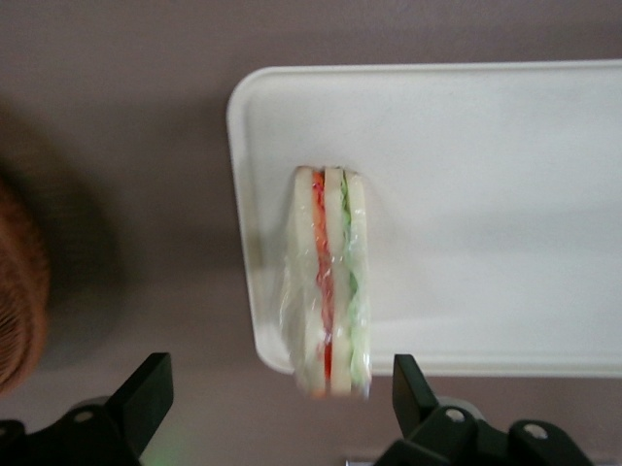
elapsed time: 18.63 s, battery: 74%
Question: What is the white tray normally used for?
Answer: Holding or serving food

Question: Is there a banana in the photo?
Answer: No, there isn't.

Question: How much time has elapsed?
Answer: The elapsed time is 18.63 s.

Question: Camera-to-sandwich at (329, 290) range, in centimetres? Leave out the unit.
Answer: 24.3

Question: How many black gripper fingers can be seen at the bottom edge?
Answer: There are two black gripper fingers.

